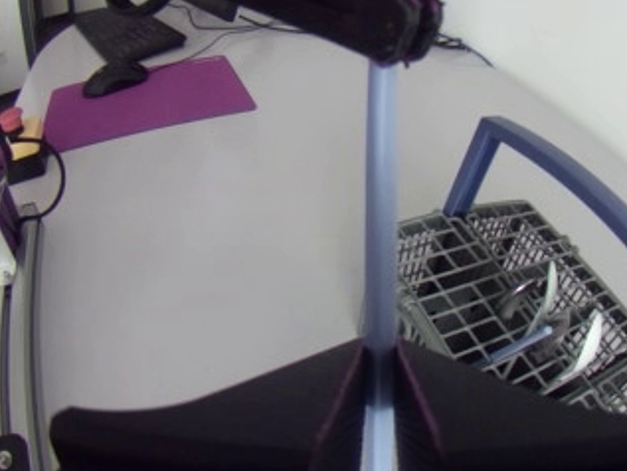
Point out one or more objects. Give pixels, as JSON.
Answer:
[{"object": "light-blue utensil", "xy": [380, 177]}]

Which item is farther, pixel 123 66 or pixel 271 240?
pixel 123 66

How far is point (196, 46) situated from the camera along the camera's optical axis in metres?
0.879

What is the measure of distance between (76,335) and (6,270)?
0.312 ft

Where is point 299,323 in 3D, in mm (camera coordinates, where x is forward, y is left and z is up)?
(395, 13, -78)

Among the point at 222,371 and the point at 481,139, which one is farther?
the point at 222,371

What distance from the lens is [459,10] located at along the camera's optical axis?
37.87 inches

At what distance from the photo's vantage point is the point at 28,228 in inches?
16.03

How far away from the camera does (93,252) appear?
17.48 inches

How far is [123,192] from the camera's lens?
0.517m

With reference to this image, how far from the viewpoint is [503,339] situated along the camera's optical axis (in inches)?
9.57

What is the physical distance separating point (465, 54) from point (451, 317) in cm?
88.9

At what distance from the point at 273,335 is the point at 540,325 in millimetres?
228

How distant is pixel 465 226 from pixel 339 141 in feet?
1.116

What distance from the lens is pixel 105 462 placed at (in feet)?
0.139

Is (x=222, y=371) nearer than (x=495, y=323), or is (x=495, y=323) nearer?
(x=495, y=323)

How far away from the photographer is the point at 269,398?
6.3 cm

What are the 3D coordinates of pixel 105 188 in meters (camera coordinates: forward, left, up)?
(0.521, 0.263, 0.056)
